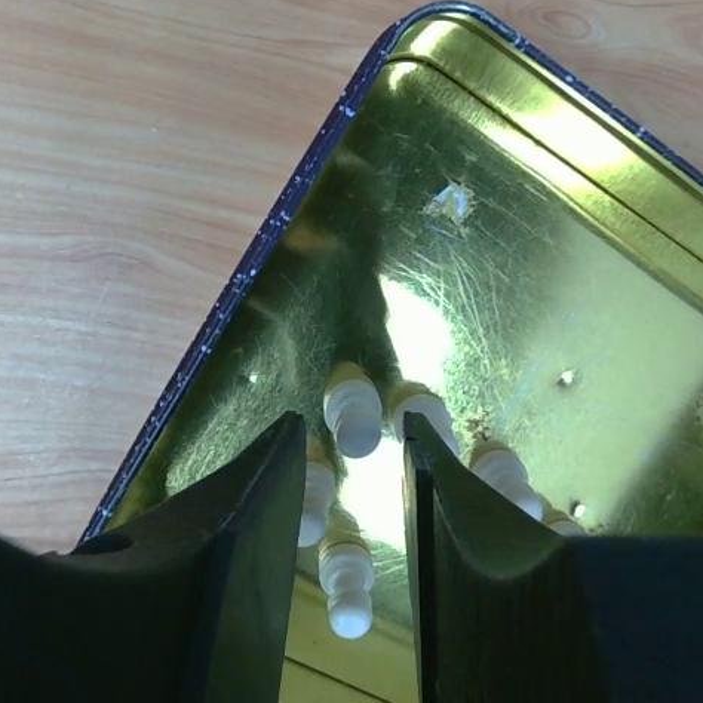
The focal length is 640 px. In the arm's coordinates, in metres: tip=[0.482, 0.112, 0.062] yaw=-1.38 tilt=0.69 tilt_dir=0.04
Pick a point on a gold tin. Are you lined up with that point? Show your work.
Gold tin: at (500, 254)
Going straight down, the gripper lands at: (347, 403)
Gap right in the picture ~ 0.044 m
Gap up in the picture ~ 0.037 m
Picture right, in the arm's axes = (cos(yaw), sin(yaw)) = (cos(-1.38), sin(-1.38)) = (0.190, -0.982)
Picture up, in the arm's axes = (-sin(yaw), cos(yaw)) = (0.982, 0.190)
Move = gap right * picture right + gap up * picture up = 0.044 * (0.190, -0.982) + 0.037 * (0.982, 0.190) = (0.045, -0.036) m
Target = tip + move = (0.482, 0.112) + (0.045, -0.036) = (0.527, 0.076) m
Distance to move = sqrt(0.045**2 + (-0.036)**2) = 0.058 m
Lined up (within 0.02 m)? 0.058 >= 0.02, so no
